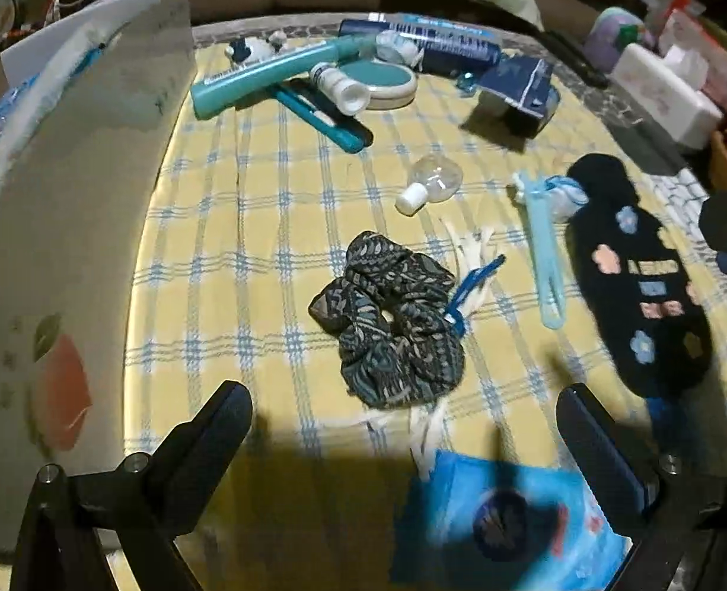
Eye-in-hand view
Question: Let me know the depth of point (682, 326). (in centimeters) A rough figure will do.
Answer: Approximately 18 cm

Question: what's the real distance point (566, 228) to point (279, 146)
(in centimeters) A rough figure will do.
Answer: Approximately 22 cm

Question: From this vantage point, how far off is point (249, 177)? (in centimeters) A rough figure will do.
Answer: Approximately 23 cm

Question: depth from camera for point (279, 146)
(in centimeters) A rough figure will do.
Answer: Approximately 25 cm

